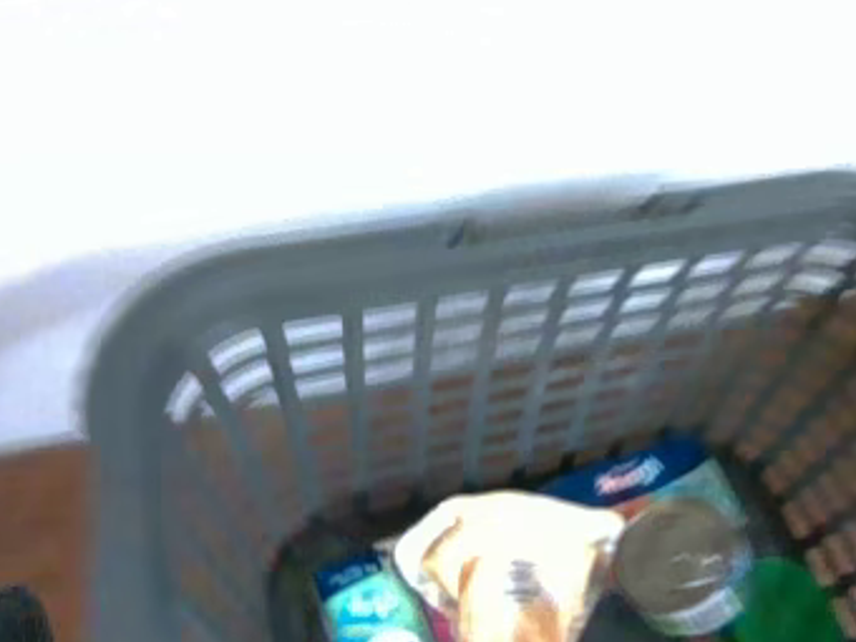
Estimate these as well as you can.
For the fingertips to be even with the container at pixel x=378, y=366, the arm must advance 301 millimeters.
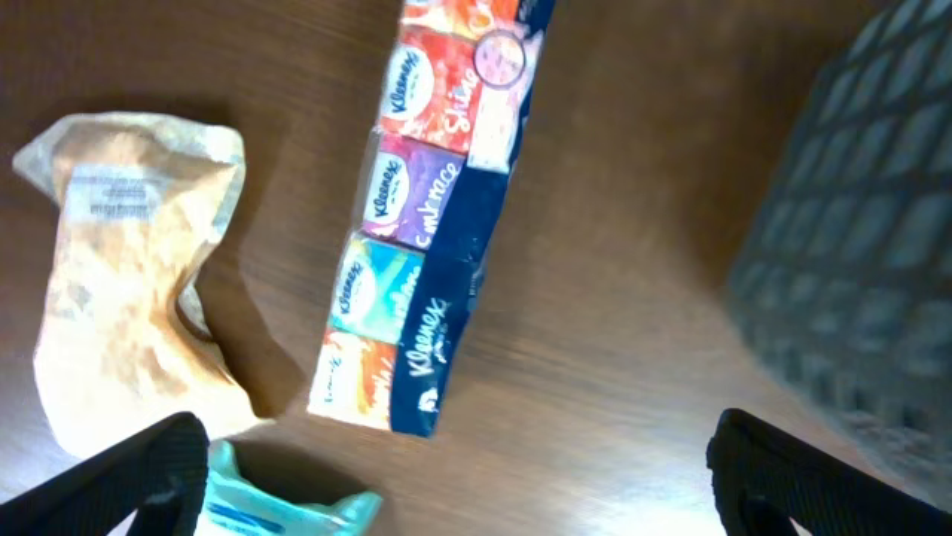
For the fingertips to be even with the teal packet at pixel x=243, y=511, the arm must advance 131 millimeters.
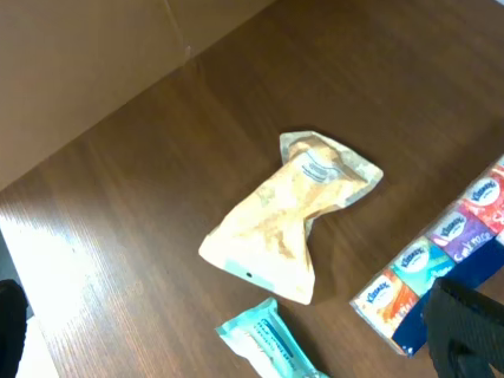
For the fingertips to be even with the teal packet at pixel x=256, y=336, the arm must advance 222 millimeters.
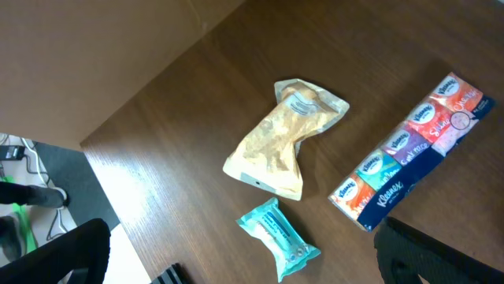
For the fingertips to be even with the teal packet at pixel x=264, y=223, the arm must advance 239 millimeters.
